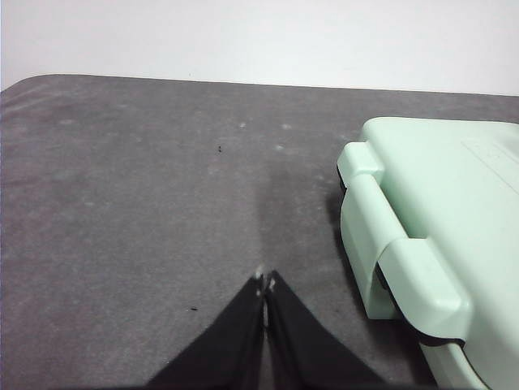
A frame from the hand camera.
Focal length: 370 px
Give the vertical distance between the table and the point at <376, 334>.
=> 0.0 cm
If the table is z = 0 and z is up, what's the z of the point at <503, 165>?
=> 8.8 cm
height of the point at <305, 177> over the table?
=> 0.0 cm
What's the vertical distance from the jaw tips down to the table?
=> 11.6 cm
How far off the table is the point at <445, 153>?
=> 8.8 cm
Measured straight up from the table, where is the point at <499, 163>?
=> 8.8 cm
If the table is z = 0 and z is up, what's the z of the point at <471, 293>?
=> 8.2 cm
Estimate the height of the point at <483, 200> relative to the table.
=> 8.8 cm
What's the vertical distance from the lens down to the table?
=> 20.9 cm
